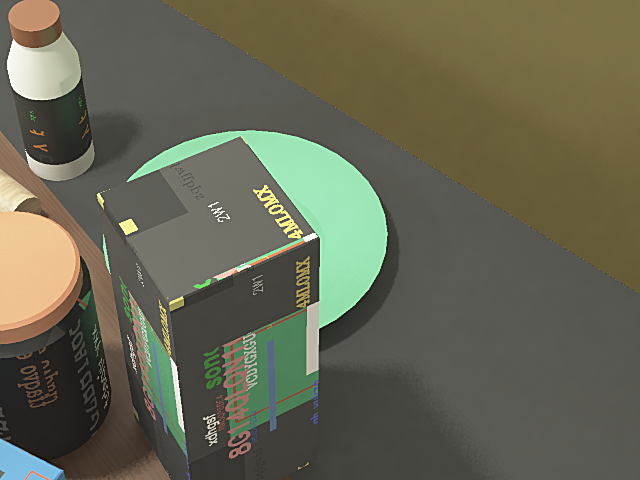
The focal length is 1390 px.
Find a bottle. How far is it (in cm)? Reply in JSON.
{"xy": [48, 92], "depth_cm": 84.2}
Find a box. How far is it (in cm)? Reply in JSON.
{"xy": [217, 315], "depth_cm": 62.2}
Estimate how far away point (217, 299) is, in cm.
61.3
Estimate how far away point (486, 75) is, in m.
1.12
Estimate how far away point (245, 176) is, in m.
0.65
